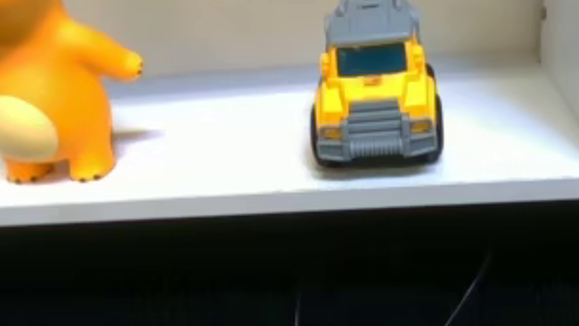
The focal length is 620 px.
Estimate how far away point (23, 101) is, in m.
0.30
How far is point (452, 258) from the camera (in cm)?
39.7
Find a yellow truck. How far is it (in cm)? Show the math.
Pixel: (376, 113)
Endpoints: (320, 79), (434, 75)
Size in pixels = √((434 - 320)² + (79 - 75)²) = 114 px
True size ≈ 5.4 cm
Depth = focal length · true size / size in pixels = 620 · 5.4 / 114 = 29.4 cm
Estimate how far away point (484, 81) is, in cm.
39.8
